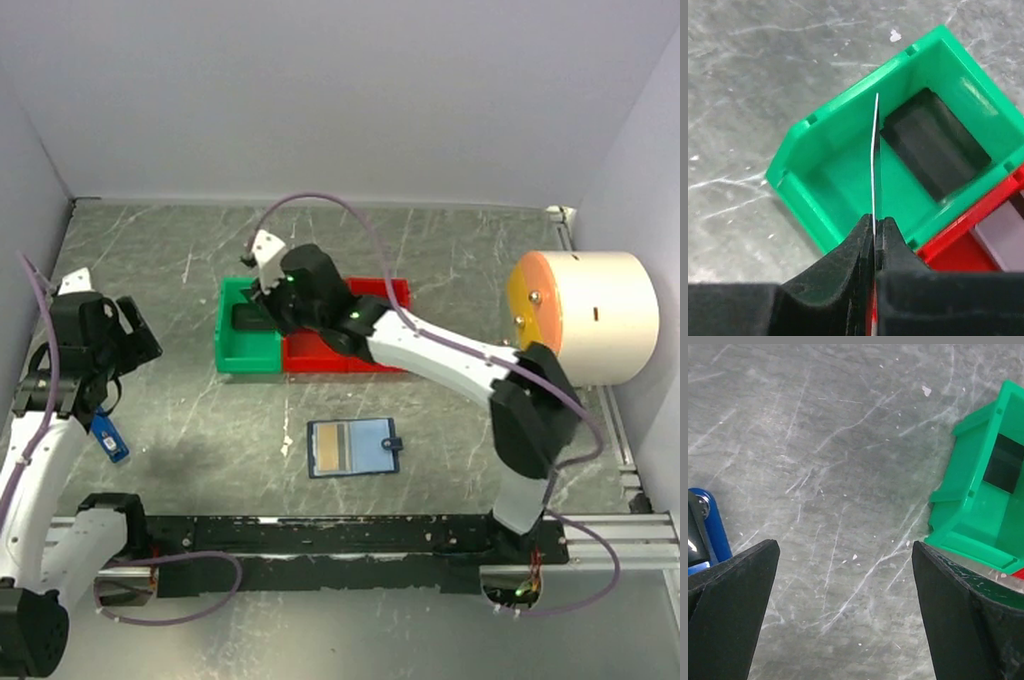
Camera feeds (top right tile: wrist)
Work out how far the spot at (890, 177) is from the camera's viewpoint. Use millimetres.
Approximately 323 mm
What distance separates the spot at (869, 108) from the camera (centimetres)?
Approximately 29.0 cm
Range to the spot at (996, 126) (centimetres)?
Approximately 27.5 cm
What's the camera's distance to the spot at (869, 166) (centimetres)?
Approximately 32.7 cm
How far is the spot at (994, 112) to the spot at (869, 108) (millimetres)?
Approximately 98 mm
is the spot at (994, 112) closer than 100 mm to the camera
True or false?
False
